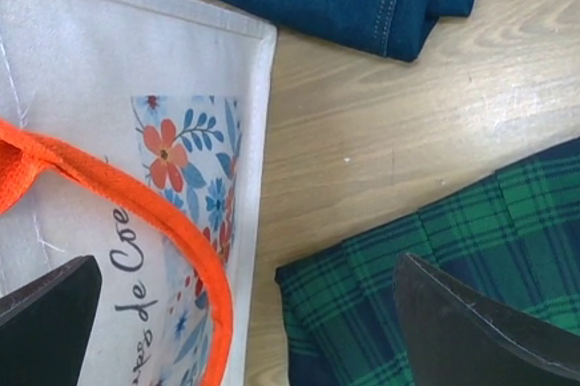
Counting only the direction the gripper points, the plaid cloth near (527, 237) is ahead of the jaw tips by 10.8 centimeters.
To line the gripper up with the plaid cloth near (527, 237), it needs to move 17.1 centimeters right.
